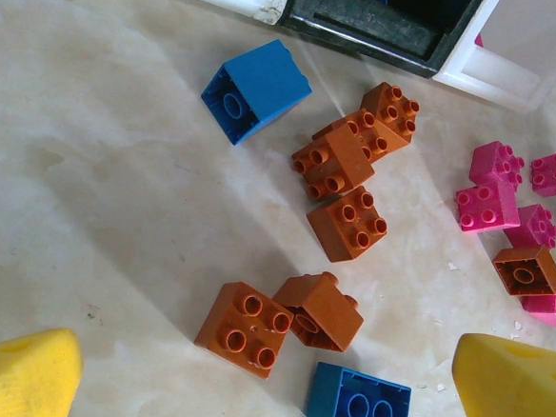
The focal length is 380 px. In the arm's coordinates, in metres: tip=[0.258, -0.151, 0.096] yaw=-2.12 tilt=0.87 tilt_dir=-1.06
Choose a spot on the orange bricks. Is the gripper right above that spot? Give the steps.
Orange bricks: pixel (247, 328)
Going straight down, the gripper lands at: (170, 336)
Gap right in the image ≈ 0.028 m
Gap up in the image ≈ 0.003 m
Image right, in the arm's axes = (cos(yaw), sin(yaw)) = (cos(-2.12), sin(-2.12)) = (-0.522, -0.853)
Image up, in the arm's axes = (-sin(yaw), cos(yaw)) = (0.853, -0.522)
Move = gap right × image right + gap up × image up = 0.028 × (-0.522, -0.853) + 0.003 × (0.853, -0.522) = (-0.012, -0.025) m
Goal = tip + move = (0.258, -0.151) + (-0.012, -0.025) = (0.246, -0.176) m
Distance to move = √((-0.012)² + (-0.025)²) = 0.028 m
Lined up (within 0.02 m)? 0.028 ≥ 0.02, so no
